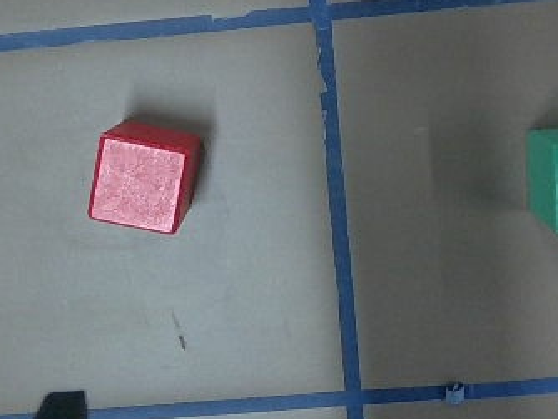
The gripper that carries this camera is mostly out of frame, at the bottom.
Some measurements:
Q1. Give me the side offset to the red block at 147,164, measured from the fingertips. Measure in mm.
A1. Estimate: 73 millimetres left.

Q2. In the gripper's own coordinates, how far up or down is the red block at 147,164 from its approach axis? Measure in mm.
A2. 9 millimetres up in the tool frame.

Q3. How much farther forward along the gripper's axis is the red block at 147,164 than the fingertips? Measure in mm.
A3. 254 millimetres from the fingertips.

